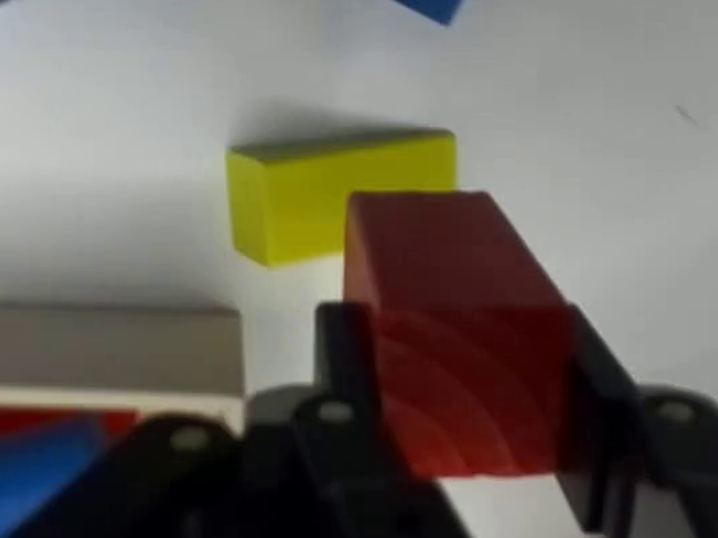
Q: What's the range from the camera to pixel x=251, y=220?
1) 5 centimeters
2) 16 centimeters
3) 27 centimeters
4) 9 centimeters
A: 3
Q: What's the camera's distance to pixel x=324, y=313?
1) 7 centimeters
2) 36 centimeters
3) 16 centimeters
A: 3
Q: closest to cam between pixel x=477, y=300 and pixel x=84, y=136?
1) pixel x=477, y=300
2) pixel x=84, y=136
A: 1
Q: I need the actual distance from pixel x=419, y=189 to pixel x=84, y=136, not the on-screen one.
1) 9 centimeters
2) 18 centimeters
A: 1
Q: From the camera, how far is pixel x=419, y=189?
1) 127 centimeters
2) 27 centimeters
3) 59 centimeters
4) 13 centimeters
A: 2
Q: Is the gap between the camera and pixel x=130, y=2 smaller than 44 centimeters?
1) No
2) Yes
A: 2
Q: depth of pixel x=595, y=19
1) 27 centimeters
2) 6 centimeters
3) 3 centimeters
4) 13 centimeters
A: 1
